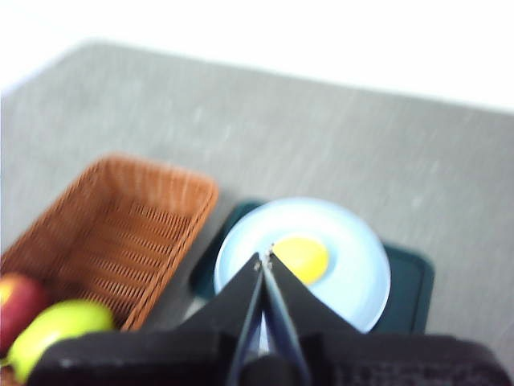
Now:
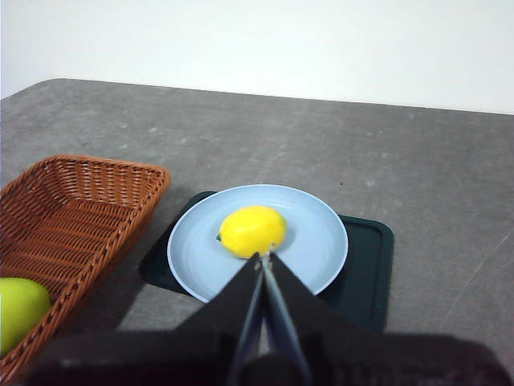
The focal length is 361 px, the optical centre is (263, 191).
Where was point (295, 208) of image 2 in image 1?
[339, 231]
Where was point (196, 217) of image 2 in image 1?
[242, 234]
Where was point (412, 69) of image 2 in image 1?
[476, 67]
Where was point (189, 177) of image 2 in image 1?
[233, 179]
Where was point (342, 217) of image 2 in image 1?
[385, 243]
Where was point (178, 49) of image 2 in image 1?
[224, 23]
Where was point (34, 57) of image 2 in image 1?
[76, 18]
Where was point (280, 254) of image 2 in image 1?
[322, 281]
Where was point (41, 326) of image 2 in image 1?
hidden
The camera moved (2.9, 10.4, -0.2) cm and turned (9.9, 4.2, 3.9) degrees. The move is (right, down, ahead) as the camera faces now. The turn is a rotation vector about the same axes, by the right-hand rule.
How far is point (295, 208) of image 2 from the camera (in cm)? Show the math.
In image 1: (339, 231)
Lens distortion: small
Corrected for the turn = (339, 231) rotated by (-9.9, -4.2, -3.9) degrees = (319, 290)
Parallax in y = 290 - 208 = 82 px
Pixels from centre = 290 - 191 = 99 px
Depth = (focal length * move down - pixels from centre * move ahead) / parallax = (361 * 10.4 - 99 * (-0.2)) / 82 = (3754.4 - (-19.8)) / 82 = 3774.2 / 82 = 46.0 cm
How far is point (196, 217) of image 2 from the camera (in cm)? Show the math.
In image 1: (242, 234)
Lens distortion: small
Corrected for the turn = (242, 234) rotated by (-9.9, -4.2, -3.9) degrees = (219, 302)
Parallax in y = 302 - 217 = 85 px
Pixels from centre = 302 - 191 = 111 px
Depth = (focal length * move down - pixels from centre * move ahead) / parallax = (361 * 10.4 - 111 * (-0.2)) / 85 = (3754.4 - (-22.2)) / 85 = 3776.6 / 85 = 44.4 cm
